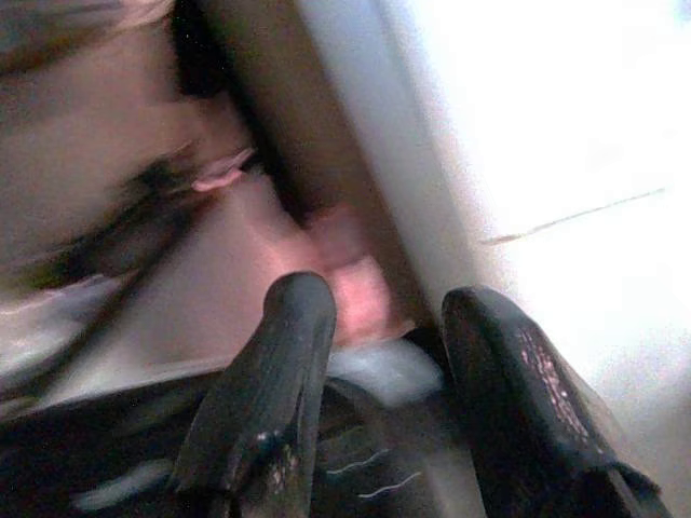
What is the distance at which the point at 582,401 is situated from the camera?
0.201ft

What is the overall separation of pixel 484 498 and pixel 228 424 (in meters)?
0.047

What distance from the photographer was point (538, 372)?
6.5 cm

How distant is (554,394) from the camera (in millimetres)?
62

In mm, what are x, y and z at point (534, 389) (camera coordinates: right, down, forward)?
(27, 19, 63)

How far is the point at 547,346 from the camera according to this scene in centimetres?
7.1

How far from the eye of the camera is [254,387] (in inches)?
2.49

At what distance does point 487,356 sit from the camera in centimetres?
7.4

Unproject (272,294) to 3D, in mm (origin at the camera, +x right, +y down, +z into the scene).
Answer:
(-15, 7, 88)

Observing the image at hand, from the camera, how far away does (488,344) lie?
75mm

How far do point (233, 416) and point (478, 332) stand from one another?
45 millimetres

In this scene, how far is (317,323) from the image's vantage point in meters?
0.081

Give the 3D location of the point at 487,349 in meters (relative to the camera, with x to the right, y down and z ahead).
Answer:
(0.024, 0.015, 0.075)

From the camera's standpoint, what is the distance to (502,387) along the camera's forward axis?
2.69 inches
